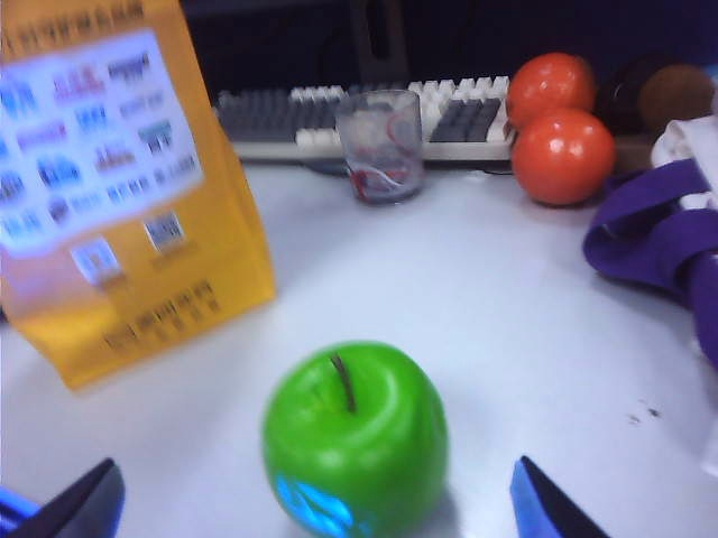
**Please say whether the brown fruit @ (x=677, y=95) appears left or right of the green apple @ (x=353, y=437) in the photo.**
Right.

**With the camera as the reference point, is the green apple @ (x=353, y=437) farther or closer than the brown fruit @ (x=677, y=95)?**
Closer.

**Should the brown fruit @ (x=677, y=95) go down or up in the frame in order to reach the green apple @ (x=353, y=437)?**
Down.

